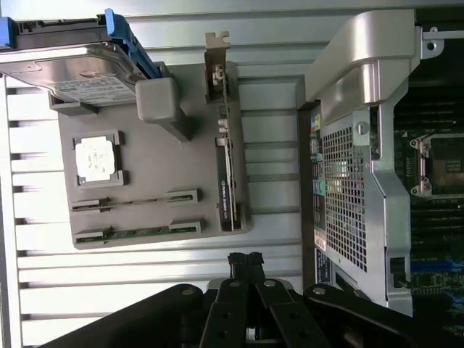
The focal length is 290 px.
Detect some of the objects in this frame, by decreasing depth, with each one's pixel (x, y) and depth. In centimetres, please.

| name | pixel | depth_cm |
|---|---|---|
| gray plastic tray | [155, 163] | 33.8 |
| CPU chip | [98, 164] | 32.5 |
| hard drive | [99, 61] | 21.2 |

